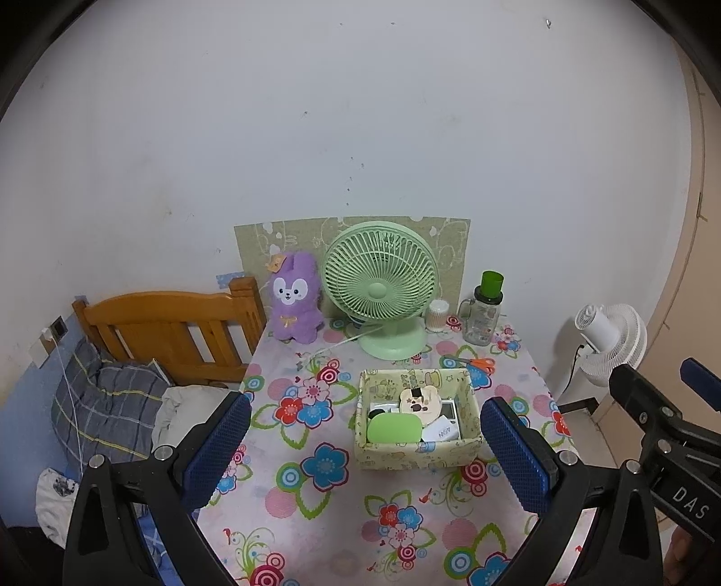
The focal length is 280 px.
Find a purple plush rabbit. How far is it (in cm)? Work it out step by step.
Location: (294, 304)
Edge pixels: (292, 252), (297, 342)
Span in the image = √((297 - 292)² + (342 - 252)²) = 90 px
Actual span ≈ 22.5 cm
Distance from the camera = focal length × actual span / span in the image = 280 × 22.5 / 90 = 70.0 cm
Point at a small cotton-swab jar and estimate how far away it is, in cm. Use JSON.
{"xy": [438, 316], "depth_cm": 68.5}
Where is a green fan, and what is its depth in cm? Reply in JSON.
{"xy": [381, 289], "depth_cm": 48.0}
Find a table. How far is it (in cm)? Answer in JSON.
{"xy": [315, 505], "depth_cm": 36.3}
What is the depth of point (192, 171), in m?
0.524
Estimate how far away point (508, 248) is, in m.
0.661
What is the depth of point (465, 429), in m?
0.427
